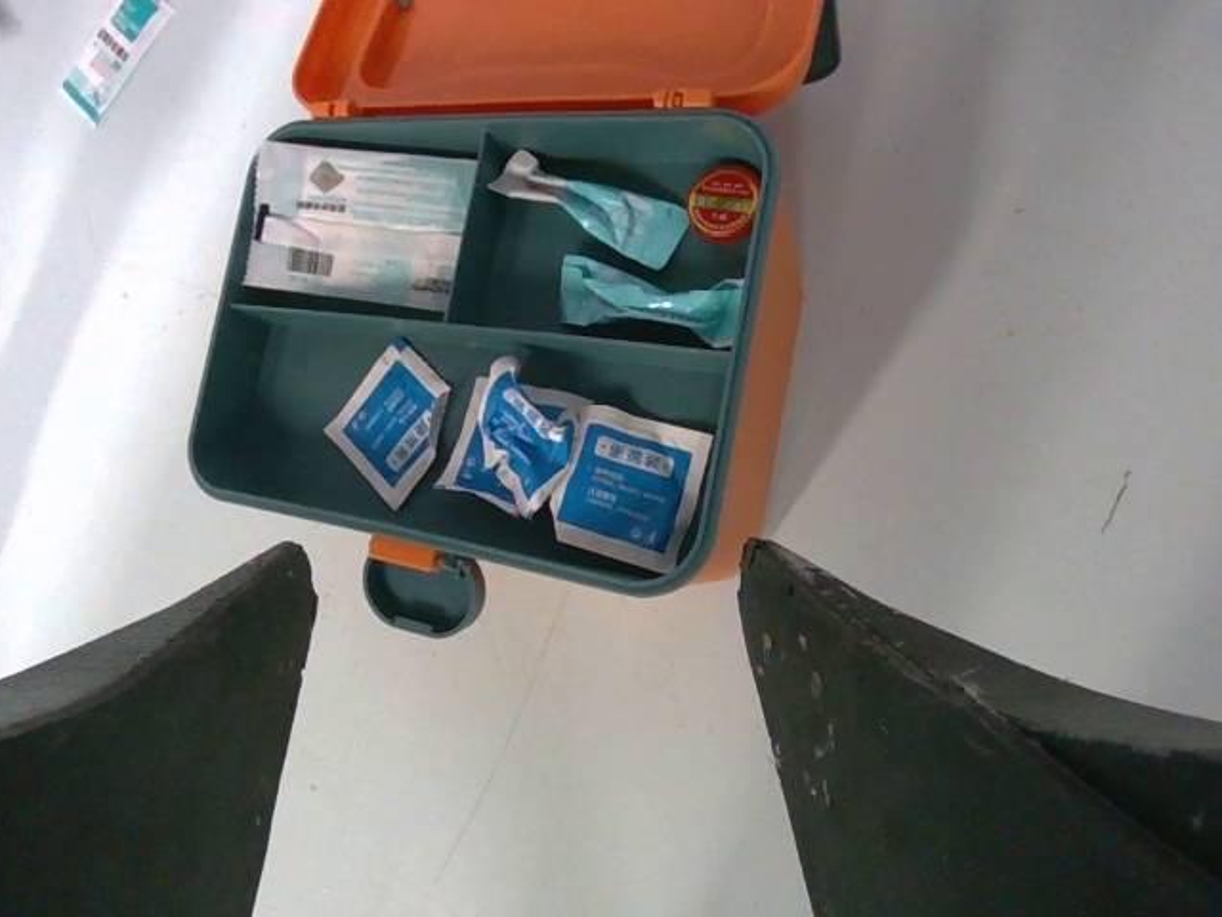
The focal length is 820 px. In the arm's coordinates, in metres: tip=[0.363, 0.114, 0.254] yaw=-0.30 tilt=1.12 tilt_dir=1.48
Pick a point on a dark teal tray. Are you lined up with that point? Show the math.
Dark teal tray: pixel (279, 405)
Spot straight below the gripper: (668, 583)
Gap right in the image ≈ -0.171 m
Gap up in the image ≈ 0.078 m
Image right, in the arm's axes = (cos(yaw), sin(yaw)) = (cos(-0.30), sin(-0.30)) = (0.955, -0.296)
Image up, in the arm's axes = (-sin(yaw), cos(yaw)) = (0.296, 0.955)
Move = gap right × image right + gap up × image up = -0.171 × (0.955, -0.296) + 0.078 × (0.296, 0.955) = (-0.140, 0.125) m
Target = tip + move = (0.363, 0.114) + (-0.140, 0.125) = (0.223, 0.239) m
Distance to move = √((-0.140)² + 0.125²) = 0.188 m
Lined up (within 0.02 m)? 0.188 ≥ 0.02, so no
